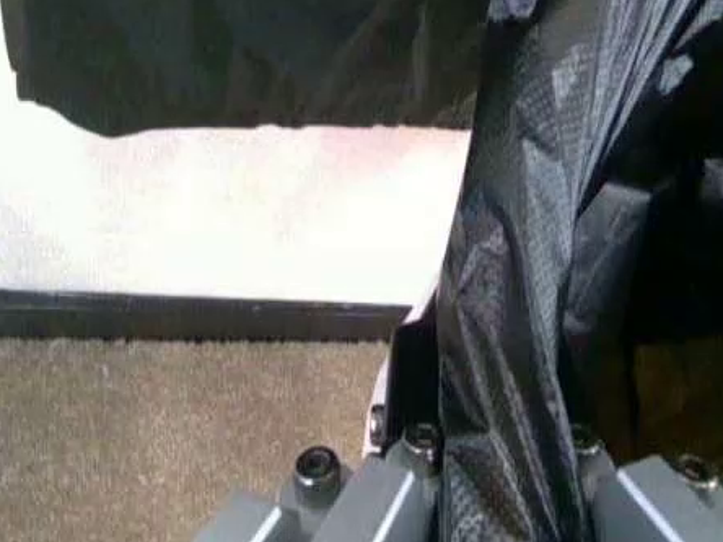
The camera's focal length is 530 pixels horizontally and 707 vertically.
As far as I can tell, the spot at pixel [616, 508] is 76 mm from the camera.
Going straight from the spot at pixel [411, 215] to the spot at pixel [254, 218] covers 130 mm.
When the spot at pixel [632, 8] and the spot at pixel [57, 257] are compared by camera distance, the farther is the spot at pixel [57, 257].
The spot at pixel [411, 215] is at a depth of 456 mm.
